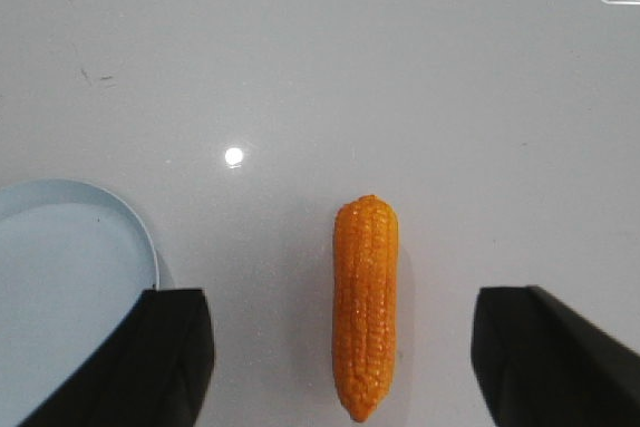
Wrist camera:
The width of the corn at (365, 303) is 38 millimetres.
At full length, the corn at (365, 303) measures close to 138 millimetres.
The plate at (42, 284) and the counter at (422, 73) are 331 millimetres apart.
